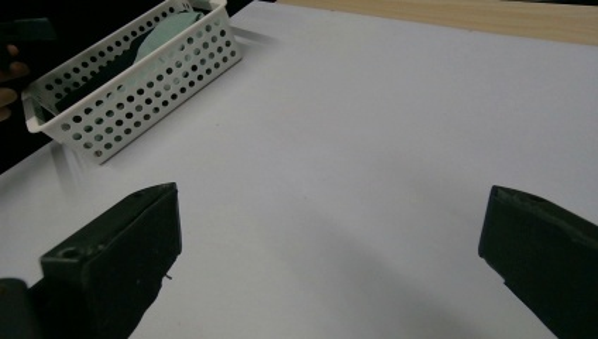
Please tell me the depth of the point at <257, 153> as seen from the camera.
approximately 0.298 m
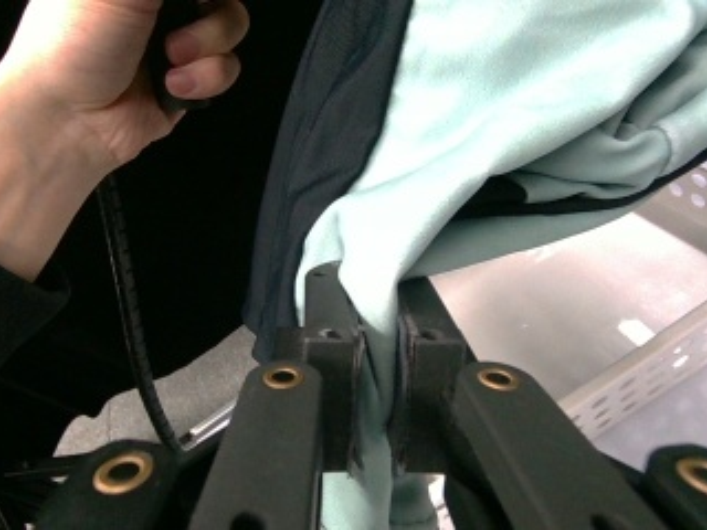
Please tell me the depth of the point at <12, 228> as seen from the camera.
approximately 0.193 m
